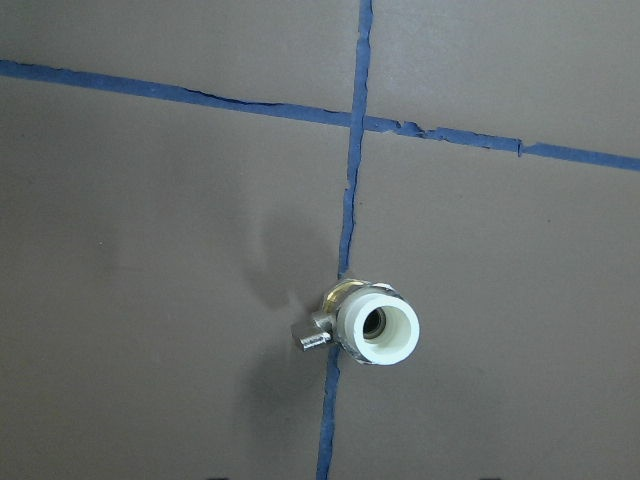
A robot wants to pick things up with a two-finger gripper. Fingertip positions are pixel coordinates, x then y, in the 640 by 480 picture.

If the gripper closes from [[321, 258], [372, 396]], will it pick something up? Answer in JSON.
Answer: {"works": true}

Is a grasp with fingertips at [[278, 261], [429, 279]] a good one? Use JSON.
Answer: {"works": false, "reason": "slips"}

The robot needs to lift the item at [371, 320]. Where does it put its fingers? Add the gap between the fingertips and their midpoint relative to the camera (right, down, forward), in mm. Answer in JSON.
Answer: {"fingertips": [[345, 264], [349, 374]], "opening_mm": 58, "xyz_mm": [14, 41, 247]}

